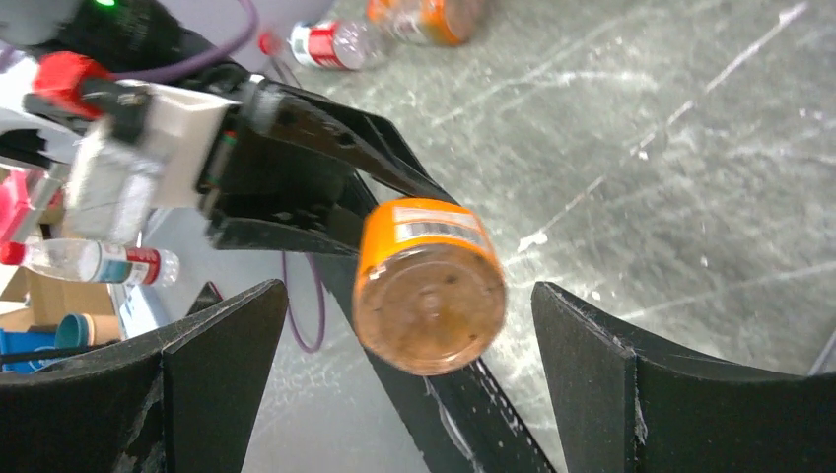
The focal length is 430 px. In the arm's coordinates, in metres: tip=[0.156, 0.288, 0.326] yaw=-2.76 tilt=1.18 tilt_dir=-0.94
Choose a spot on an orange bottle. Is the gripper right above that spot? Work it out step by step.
Orange bottle: pixel (428, 315)
Where the gripper would land: (446, 295)
Error right in the image ≈ -0.009 m
Error up in the image ≈ -0.007 m
Image right, in the arm's axes = (cos(yaw), sin(yaw)) = (cos(-2.76), sin(-2.76)) = (-0.928, -0.372)
Image up, in the arm's axes = (-sin(yaw), cos(yaw)) = (0.372, -0.928)
Move = error right × image right + error up × image up = -0.009 × (-0.928, -0.372) + (-0.007) × (0.372, -0.928) = (0.006, 0.010) m
New position = tip + move = (0.156, 0.288) + (0.006, 0.010) = (0.162, 0.298) m
Distance to move = √(0.006² + 0.010²) = 0.012 m
Lined up (within 0.02 m)? 0.012 < 0.02, so yes
